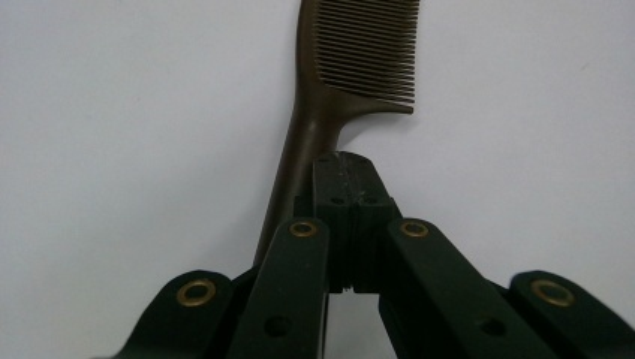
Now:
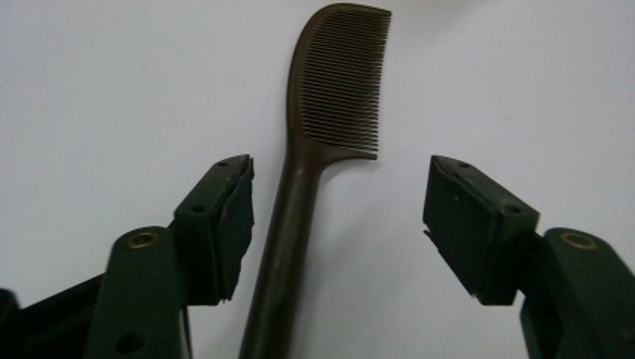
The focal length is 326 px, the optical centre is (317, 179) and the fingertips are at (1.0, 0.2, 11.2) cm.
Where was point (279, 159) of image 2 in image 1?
[287, 107]
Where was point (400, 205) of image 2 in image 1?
[443, 174]
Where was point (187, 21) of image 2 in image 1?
out of view
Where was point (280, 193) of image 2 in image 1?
[289, 151]
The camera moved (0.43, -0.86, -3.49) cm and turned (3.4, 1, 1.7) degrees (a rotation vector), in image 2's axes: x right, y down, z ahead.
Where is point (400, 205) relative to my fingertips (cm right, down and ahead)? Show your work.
Match in image 1: (443, 174)
Lens distortion: small
Without the rotation = (443, 174) rotated by (-3.4, -1, -1.7) degrees = (437, 190)
Shift in x = 437 - 400 = 37 px
Pixels from centre = 437 - 317 = 120 px
Depth = (focal length × move right - pixels from centre × move ahead) / shift = (326 × 0.43 - 120 × (-3.49)) / 37 = (140.18 - (-418.8)) / 37 = 558.98 / 37 = 15.1 cm
Right of the camera = (x - centre x) × depth / focal length = (400 - 317) × 15.1 / 326 = 3.8 cm
Down from the camera = (y - centre y) × depth / focal length = (205 - 179) × 15.1 / 326 = 1.2 cm
From the fingertips = (right, down, depth) - fingertips = (3.8, 1.2, 15.1) - (1.0, 0.2, 11.2) = (2.8, 1.0, 3.9) cm
Would the fingertips close on that exact spot? no
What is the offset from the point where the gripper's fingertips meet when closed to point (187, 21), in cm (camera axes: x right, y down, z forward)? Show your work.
Match in image 1: out of view, so can't triangulate
Depth ≈ 19.9 cm
Right of the camera = (x - centre x) × depth / focal length = (187 - 317) × 19.9 / 326 = -7.9 cm
Down from the camera = (y - centre y) × depth / focal length = (21 - 179) × 19.9 / 326 = -9.6 cm
From the fingertips = (right, down, depth) - fingertips = (-7.9, -9.6, 19.9) - (1.0, 0.2, 11.2) = (-8.9, -9.8, 8.7) cm
Would the fingertips close on that exact spot? no
